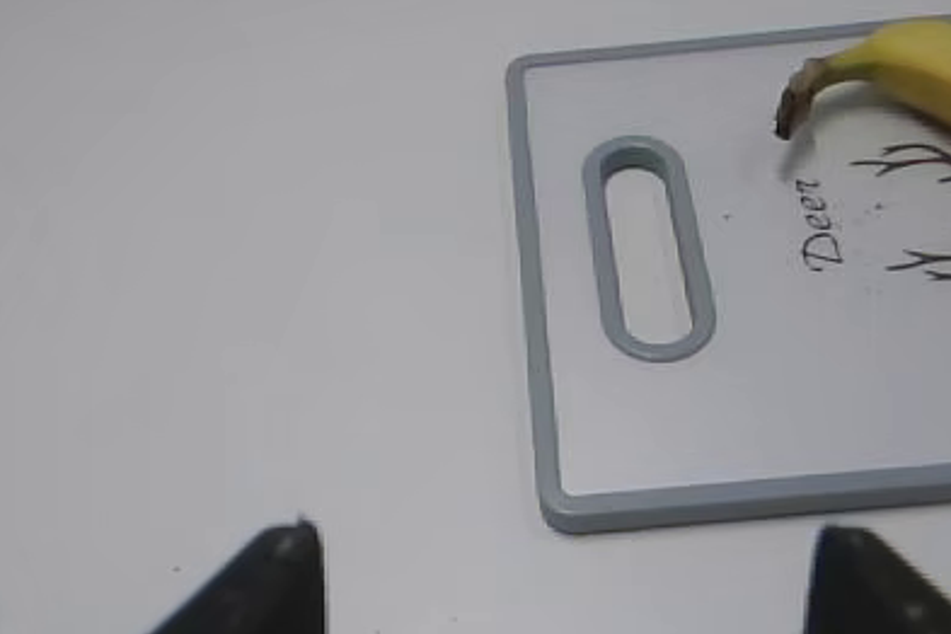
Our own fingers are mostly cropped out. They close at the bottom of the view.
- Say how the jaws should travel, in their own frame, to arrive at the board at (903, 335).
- right: 4.7 in / down: 3.2 in / forward: 10.9 in
